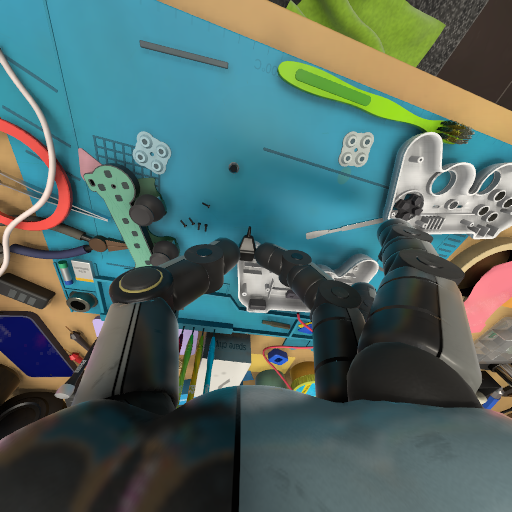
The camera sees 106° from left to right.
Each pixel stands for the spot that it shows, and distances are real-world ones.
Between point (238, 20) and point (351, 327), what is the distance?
0.641 ft

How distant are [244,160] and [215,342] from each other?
0.24 metres

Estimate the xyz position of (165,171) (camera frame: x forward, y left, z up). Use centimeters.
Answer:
(16.6, 7.8, 7.3)

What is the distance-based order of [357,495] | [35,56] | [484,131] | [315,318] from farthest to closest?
[484,131]
[35,56]
[315,318]
[357,495]

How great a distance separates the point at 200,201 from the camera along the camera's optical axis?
7.16 inches

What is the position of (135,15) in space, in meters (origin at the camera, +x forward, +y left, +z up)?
(0.118, 0.074, 0.148)

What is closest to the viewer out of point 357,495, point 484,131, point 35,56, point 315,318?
point 357,495

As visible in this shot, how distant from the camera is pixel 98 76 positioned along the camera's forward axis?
0.13 metres

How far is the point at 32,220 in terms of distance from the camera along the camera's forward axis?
174 mm

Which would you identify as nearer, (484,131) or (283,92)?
(283,92)

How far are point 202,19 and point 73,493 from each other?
0.20 m

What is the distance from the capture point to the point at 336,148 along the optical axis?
16.4 centimetres

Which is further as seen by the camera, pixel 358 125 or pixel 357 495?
pixel 358 125

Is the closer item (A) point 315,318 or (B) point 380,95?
(A) point 315,318

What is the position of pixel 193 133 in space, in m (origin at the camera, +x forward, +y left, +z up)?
(0.152, 0.050, 0.097)

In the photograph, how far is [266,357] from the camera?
344 millimetres

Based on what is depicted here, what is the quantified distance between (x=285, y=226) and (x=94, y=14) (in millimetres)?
193

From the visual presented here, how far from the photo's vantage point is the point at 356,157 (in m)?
0.17

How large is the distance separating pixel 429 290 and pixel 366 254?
0.18 m

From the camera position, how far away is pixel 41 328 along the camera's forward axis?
0.26 m

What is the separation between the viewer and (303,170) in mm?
172

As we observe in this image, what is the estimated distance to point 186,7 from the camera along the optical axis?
4.70 inches

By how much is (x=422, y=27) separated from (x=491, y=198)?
347 mm
